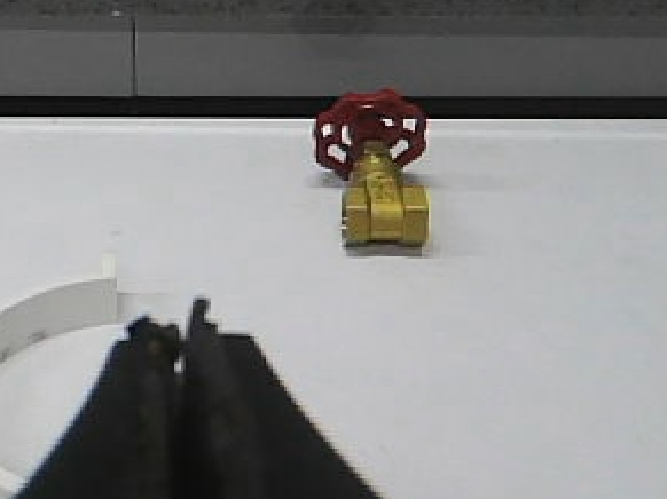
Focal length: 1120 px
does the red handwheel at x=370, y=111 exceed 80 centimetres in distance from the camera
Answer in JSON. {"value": false}
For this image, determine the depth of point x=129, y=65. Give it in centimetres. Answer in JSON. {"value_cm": 57.2}
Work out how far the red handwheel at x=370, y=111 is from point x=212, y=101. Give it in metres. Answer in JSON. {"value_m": 0.113}
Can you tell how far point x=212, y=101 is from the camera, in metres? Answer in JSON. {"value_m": 0.589}
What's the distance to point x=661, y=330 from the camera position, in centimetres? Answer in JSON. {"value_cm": 45.4}
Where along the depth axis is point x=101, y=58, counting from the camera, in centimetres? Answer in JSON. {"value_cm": 56.8}
